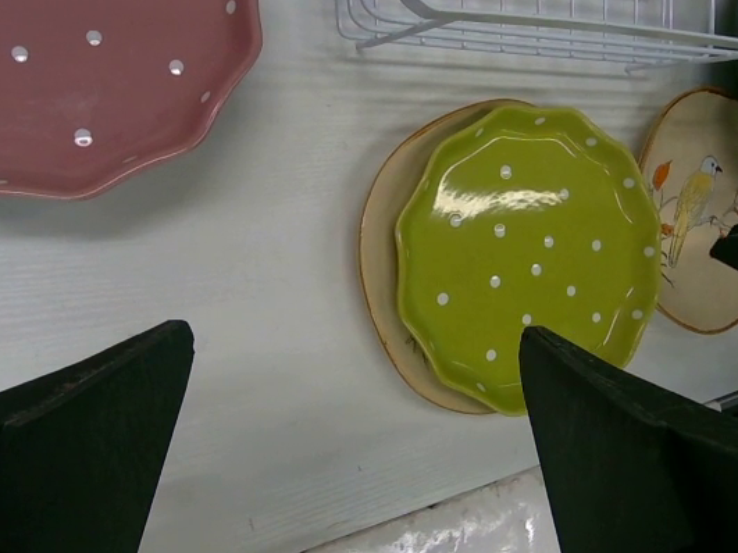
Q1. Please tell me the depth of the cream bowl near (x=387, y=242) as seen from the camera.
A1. 32 cm

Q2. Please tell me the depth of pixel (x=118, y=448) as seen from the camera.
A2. 11 cm

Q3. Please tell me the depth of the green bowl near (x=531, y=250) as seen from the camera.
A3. 35 cm

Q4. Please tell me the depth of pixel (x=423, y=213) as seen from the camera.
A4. 32 cm

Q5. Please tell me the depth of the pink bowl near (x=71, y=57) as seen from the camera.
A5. 23 cm

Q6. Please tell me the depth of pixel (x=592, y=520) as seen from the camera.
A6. 10 cm

